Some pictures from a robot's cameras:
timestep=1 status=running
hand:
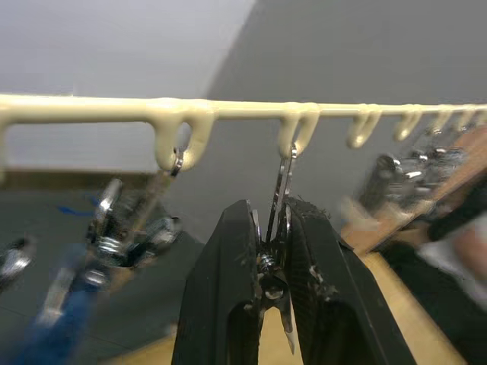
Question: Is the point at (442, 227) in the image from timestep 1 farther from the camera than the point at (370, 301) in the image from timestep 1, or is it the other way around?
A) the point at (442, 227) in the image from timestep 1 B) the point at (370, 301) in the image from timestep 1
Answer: A)

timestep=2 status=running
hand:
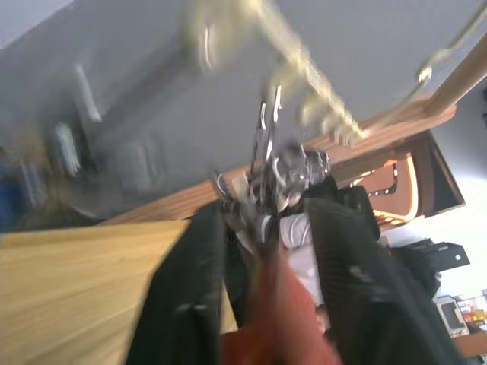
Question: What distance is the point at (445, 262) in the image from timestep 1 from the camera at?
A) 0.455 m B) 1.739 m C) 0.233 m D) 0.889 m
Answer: D)

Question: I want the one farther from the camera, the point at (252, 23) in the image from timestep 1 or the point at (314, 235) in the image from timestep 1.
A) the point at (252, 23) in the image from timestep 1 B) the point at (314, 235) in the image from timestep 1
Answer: A)

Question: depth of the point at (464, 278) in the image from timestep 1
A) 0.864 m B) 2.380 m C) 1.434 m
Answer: A)

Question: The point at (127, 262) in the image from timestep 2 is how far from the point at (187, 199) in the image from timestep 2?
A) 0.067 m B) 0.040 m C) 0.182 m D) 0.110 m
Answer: C)

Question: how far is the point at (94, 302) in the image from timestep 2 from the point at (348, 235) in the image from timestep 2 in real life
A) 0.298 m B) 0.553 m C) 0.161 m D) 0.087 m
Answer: A)

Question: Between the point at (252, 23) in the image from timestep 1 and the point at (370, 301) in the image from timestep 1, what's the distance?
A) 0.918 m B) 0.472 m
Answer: A)

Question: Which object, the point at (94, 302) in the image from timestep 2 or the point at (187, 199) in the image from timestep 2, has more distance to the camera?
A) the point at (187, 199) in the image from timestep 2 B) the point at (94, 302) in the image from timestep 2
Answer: A)

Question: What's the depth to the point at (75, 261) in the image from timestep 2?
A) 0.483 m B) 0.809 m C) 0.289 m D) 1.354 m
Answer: C)

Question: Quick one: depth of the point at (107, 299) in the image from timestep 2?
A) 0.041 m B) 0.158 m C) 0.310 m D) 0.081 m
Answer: C)

